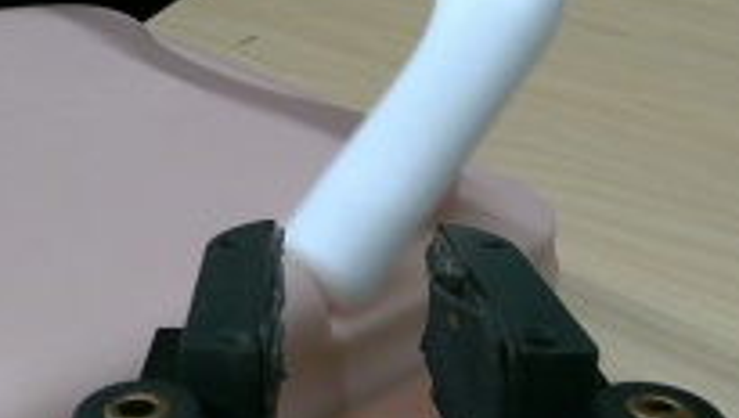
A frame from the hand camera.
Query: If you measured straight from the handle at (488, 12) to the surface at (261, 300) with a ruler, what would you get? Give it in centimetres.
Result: About 7.8 centimetres.
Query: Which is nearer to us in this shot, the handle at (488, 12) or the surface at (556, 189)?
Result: The handle at (488, 12), I think.
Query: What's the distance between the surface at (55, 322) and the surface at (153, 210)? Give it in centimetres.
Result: That's roughly 4.7 centimetres.
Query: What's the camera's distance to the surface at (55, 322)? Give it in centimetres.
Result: I'd estimate 12.7 centimetres.
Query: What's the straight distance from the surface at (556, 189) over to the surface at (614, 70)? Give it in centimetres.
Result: Looks like 10.3 centimetres.
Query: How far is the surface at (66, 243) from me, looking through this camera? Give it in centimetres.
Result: Looks like 15.7 centimetres.
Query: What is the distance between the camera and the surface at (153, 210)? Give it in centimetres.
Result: The camera is 17.0 centimetres from the surface at (153, 210).
